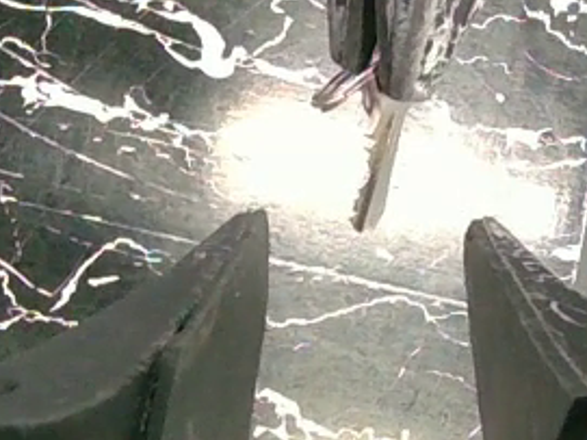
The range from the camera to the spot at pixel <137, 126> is 342 millimetres.
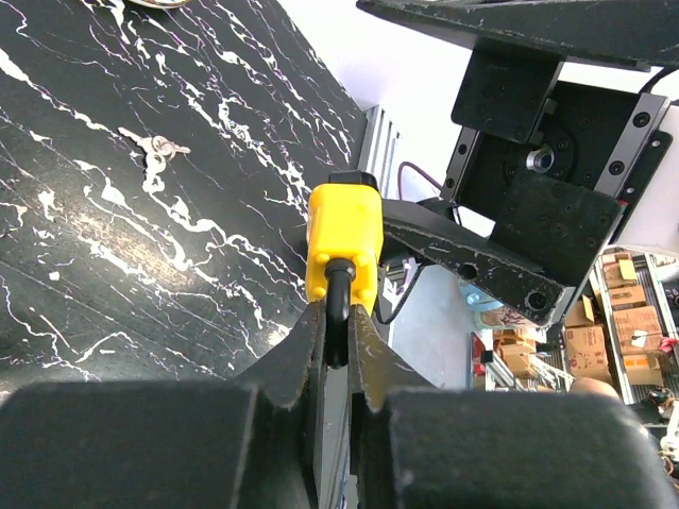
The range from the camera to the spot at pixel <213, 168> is 427 millimetres.
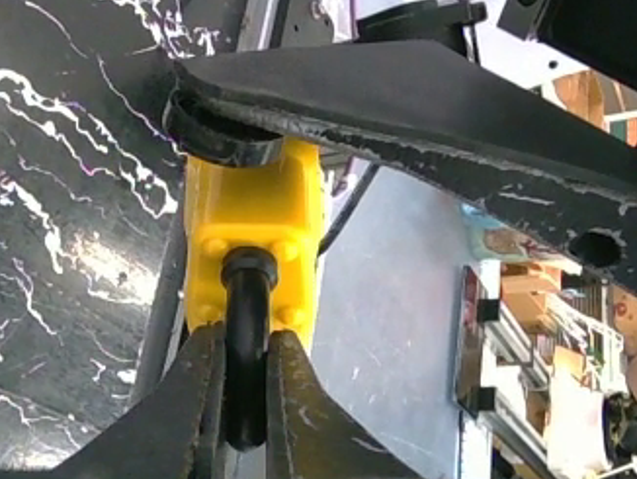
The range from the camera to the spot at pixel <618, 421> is 1123 millimetres.
